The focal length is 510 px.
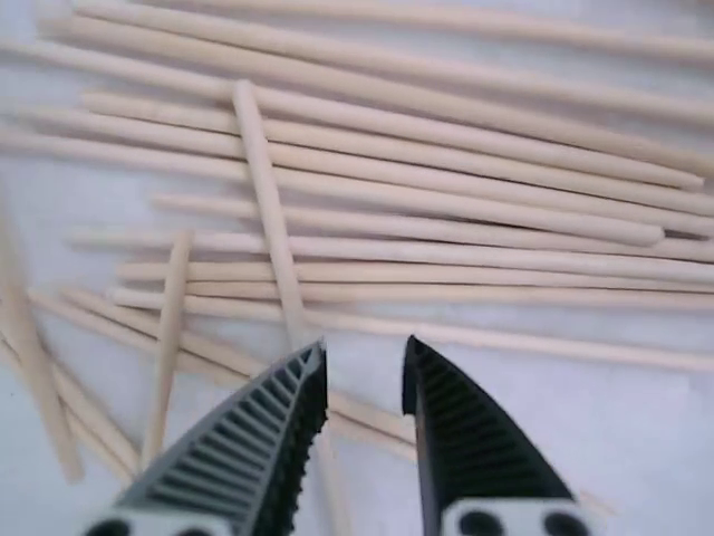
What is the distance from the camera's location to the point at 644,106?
129 millimetres

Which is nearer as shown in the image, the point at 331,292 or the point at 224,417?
the point at 224,417

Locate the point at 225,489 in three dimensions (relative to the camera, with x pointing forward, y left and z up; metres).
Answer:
(0.085, 0.020, -0.038)

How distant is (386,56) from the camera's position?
130 mm

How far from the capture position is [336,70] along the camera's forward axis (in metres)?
0.133

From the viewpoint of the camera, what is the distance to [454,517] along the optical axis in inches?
2.94

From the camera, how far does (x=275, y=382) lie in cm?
11.5

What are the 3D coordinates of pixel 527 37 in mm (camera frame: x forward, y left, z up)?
(126, -44, 56)

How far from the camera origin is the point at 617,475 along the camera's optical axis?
0.168 meters

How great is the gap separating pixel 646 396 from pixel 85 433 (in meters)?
0.181

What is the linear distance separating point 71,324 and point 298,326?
0.234 feet

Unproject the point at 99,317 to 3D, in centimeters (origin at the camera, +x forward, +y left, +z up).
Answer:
(15.8, 7.7, -1.7)

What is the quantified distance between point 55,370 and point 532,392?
0.151 meters

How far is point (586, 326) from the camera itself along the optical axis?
150 mm

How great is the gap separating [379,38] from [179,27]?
5.2cm

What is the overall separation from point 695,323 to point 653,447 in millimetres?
45

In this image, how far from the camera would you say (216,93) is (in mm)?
137

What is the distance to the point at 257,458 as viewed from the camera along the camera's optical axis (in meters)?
0.093

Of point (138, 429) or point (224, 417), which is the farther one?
point (138, 429)

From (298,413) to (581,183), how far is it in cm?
9.6
